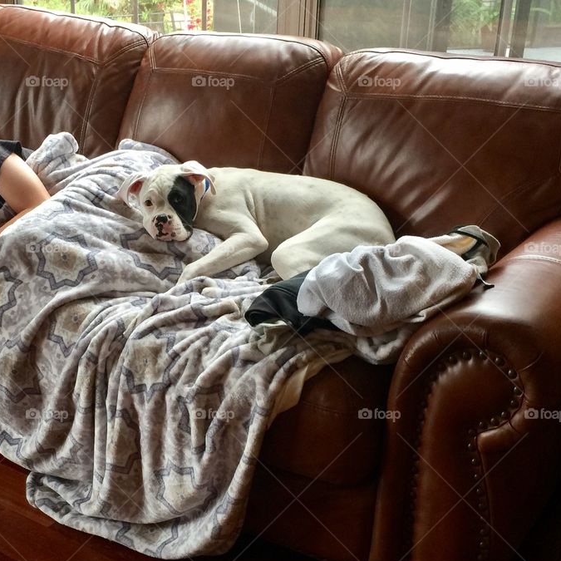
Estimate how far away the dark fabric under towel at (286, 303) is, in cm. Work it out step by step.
Endpoints: (248, 323), (332, 323)
True size ~ 16.2 cm
Apparent size = 332 - 248 = 84 px
Focal length ~ 780 px
Depth = focal length * true size / apparent size = 780 * 16.2 / 84 = 150.4 cm
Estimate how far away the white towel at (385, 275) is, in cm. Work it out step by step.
Endpoints: (297, 309), (499, 245)
True size ~ 39.0 cm
Apparent size = sqrt((499 - 297)**2 + (309 - 245)**2) = 212 px
Depth = focal length * true size / apparent size = 780 * 39.0 / 212 = 143.5 cm
